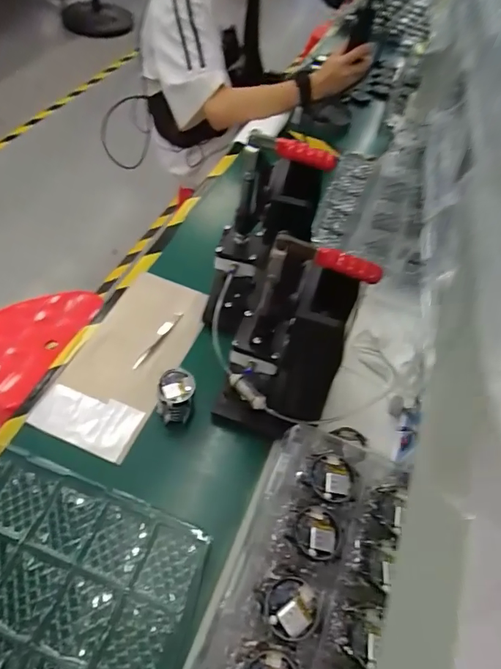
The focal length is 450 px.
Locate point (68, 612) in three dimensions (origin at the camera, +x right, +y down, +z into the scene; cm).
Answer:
(-17.7, 26.9, 43.5)

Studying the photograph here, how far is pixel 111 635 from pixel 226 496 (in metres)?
0.180

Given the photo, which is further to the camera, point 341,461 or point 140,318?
point 140,318

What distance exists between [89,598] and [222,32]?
1.062 meters

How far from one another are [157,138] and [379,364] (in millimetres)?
1036

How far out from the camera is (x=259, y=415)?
1.780 feet

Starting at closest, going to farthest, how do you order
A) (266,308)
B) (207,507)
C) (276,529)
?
(276,529)
(266,308)
(207,507)

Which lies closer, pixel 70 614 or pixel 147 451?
pixel 70 614

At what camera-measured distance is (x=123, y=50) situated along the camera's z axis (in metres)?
2.394

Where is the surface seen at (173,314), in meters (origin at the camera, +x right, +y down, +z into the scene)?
(-0.110, -0.029, 0.644)

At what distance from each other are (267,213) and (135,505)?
35.1cm

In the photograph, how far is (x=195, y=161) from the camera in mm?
1211

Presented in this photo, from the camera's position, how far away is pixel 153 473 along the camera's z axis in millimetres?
553

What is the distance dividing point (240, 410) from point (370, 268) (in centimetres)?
25.4

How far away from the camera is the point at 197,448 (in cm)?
55.4

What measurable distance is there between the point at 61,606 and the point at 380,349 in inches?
18.79

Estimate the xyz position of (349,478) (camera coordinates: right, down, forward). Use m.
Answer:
(0.095, 0.137, 0.427)

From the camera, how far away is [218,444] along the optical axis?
0.552 metres

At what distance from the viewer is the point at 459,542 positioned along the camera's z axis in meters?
0.567

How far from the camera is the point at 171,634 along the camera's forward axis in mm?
430

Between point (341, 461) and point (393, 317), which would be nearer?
point (341, 461)

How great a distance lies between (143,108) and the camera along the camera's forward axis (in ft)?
4.238

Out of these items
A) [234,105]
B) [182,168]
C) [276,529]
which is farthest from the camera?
[182,168]
